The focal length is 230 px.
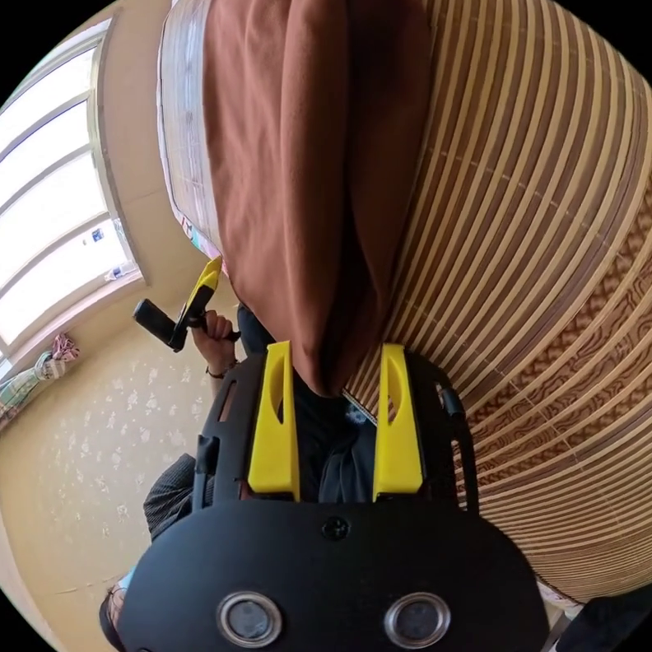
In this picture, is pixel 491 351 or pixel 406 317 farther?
pixel 406 317

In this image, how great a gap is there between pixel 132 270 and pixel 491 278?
191.3 cm

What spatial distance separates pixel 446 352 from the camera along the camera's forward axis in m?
0.130

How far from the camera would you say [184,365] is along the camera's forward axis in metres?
1.207

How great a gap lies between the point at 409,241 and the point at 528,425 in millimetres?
130

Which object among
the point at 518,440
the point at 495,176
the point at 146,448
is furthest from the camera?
the point at 146,448

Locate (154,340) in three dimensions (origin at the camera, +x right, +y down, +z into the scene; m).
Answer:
(-1.190, 0.070, 1.327)

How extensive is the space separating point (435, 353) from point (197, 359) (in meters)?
1.405

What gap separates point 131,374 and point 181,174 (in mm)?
1282

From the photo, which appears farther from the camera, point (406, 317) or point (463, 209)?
point (406, 317)

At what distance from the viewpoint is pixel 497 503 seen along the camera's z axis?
0.385ft

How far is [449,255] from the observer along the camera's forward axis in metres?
0.108

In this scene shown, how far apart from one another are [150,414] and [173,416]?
0.172 meters

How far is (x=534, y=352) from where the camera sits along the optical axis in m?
0.085

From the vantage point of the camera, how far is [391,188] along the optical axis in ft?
0.323

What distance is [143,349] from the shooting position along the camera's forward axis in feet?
4.178

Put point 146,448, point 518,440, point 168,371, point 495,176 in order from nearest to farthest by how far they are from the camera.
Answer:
point 495,176 → point 518,440 → point 146,448 → point 168,371

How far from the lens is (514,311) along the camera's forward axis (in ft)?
0.292

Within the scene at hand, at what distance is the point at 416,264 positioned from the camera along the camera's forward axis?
0.126 metres

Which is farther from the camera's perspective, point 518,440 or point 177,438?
point 177,438

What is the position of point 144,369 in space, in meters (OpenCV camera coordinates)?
(-1.163, 0.243, 1.174)

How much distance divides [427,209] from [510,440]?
148mm

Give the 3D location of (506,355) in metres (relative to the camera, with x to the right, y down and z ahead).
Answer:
(0.096, 0.013, 0.098)
